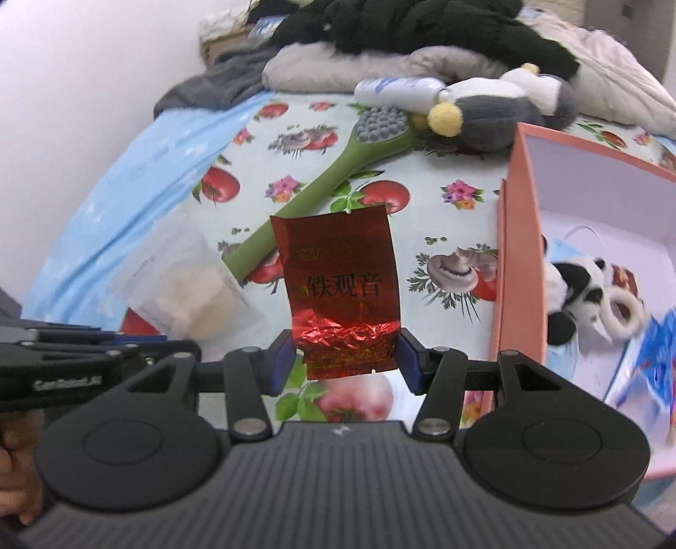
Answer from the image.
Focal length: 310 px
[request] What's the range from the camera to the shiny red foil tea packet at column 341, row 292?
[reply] That's 127 mm.
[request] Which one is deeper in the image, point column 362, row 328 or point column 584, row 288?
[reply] That's point column 584, row 288.
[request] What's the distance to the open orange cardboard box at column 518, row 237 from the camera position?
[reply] Around 249 mm.
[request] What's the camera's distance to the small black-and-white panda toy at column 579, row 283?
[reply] That's 217 mm.
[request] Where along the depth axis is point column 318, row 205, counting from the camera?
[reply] Close to 416 mm.
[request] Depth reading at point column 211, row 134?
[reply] The depth is 599 mm.
